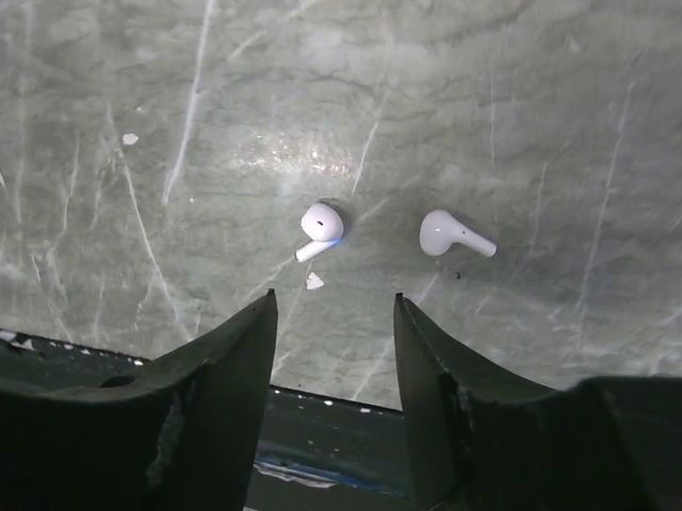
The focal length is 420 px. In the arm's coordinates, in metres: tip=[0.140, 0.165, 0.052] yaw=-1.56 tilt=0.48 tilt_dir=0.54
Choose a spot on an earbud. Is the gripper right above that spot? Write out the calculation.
Earbud: pixel (321, 223)
Spot straight below the gripper: (363, 252)
Offset right in the picture: about -0.015 m
Offset up in the picture: about 0.017 m
Picture right, in the arm's axes = (cos(yaw), sin(yaw)) = (cos(-1.56), sin(-1.56)) = (0.011, -1.000)
Picture up, in the arm's axes = (-sin(yaw), cos(yaw)) = (1.000, 0.011)
Move = offset right * picture right + offset up * picture up = -0.015 * (0.011, -1.000) + 0.017 * (1.000, 0.011) = (0.017, 0.015) m
Target = tip + move = (0.140, 0.165) + (0.017, 0.015) = (0.157, 0.180) m
Distance to move = sqrt(0.017^2 + 0.015^2) = 0.023 m
Lined up (within 0.02 m)? 0.023 >= 0.02, so no
